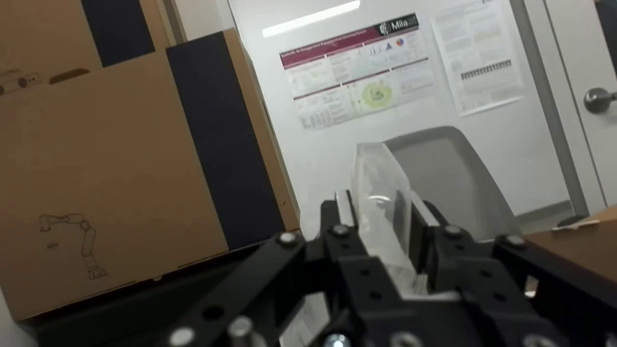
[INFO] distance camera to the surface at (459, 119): 227 centimeters
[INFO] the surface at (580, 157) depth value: 121 centimeters
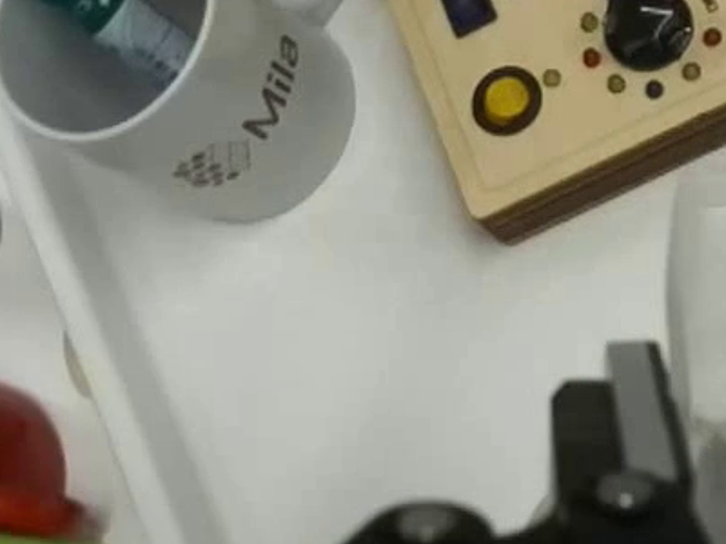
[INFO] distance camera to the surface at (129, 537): 49 centimeters
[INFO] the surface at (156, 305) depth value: 50 centimeters
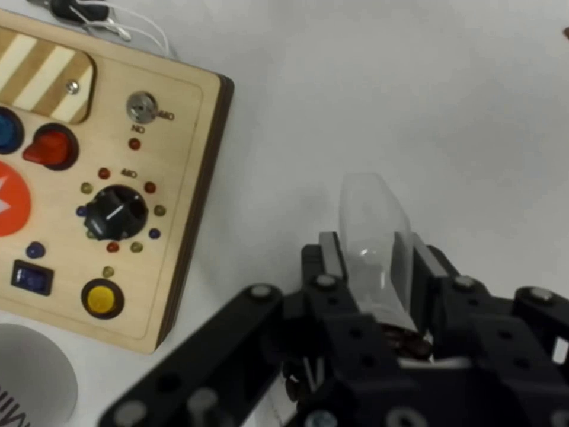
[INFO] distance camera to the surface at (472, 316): 10 centimeters
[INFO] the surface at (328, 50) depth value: 22 centimeters
